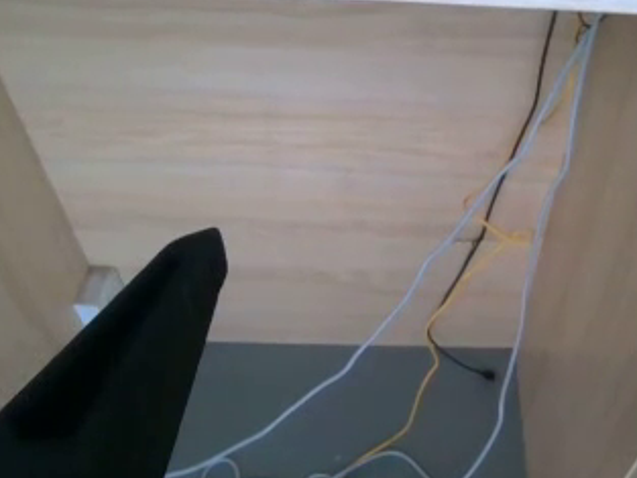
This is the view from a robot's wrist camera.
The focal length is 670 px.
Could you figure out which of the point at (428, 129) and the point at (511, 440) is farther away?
point at (511, 440)

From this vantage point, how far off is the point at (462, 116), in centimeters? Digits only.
89.6

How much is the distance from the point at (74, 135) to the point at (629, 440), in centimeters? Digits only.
81.5

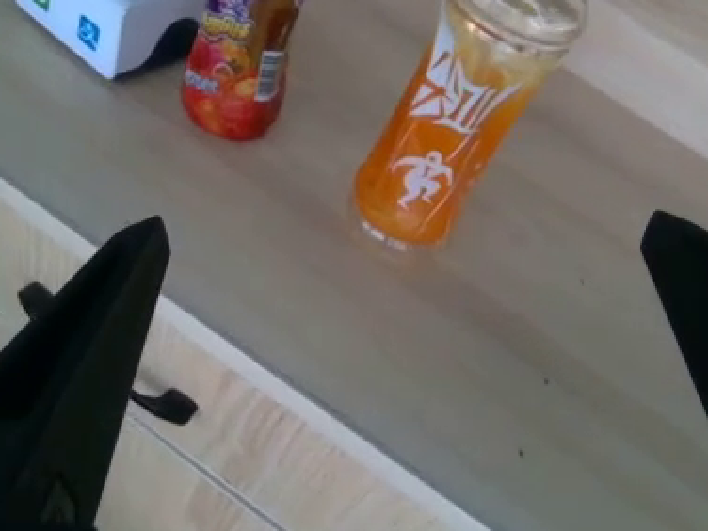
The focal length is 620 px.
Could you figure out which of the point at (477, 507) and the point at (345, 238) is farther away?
point at (345, 238)

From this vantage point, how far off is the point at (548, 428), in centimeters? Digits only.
36.9

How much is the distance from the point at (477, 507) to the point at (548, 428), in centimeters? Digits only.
7.2

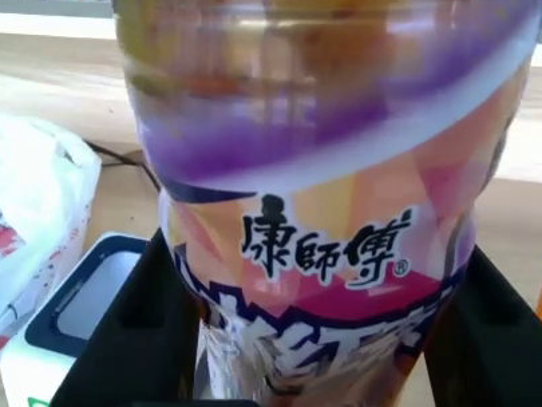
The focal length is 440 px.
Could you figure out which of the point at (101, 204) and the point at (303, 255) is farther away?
point at (101, 204)

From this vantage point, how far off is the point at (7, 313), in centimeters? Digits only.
30.0

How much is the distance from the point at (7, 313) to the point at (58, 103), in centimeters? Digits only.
38.1

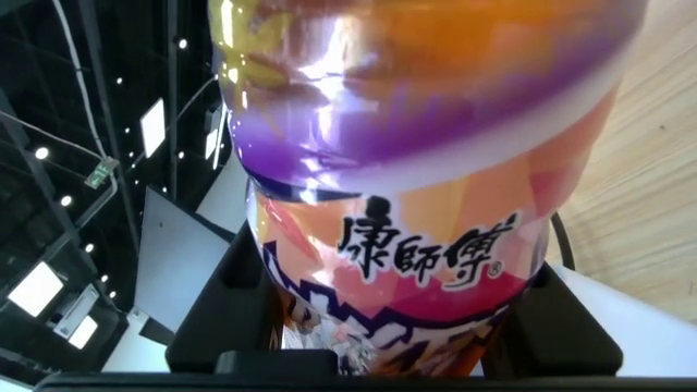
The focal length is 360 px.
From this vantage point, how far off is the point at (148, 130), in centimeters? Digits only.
456.2

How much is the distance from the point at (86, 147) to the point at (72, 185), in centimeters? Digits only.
44.2

